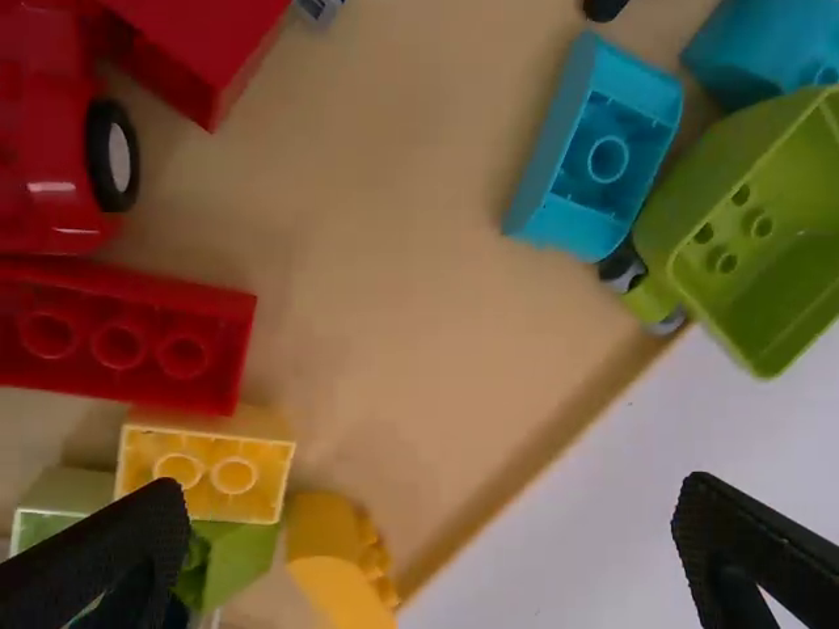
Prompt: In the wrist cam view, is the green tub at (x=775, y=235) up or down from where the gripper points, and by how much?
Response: up by 24 mm

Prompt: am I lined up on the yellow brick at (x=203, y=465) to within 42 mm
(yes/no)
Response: no

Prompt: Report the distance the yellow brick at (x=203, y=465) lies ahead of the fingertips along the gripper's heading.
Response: approx. 52 mm

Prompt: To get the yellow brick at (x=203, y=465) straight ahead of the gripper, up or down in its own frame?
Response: down

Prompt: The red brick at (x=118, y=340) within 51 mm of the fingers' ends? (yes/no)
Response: no

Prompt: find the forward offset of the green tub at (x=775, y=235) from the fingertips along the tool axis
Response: approx. 94 mm

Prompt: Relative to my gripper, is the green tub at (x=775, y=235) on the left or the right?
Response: right

